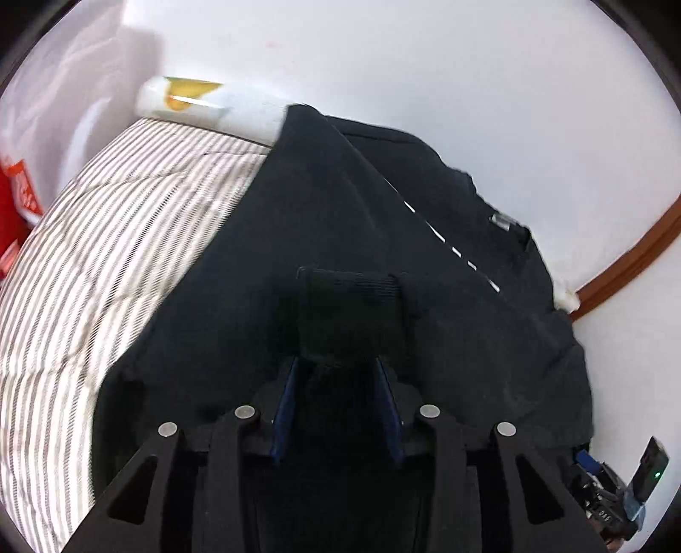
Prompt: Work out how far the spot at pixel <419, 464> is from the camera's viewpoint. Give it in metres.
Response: ~0.065 metres

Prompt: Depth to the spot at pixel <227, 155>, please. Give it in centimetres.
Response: ~18.4 centimetres

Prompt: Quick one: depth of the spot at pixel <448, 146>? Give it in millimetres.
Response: ~256 millimetres

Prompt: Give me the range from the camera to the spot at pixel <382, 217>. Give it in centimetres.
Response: ~18.8 centimetres

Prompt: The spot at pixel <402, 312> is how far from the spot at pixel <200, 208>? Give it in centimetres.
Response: ~14.5 centimetres

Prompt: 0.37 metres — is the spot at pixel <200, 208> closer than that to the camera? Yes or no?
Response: yes

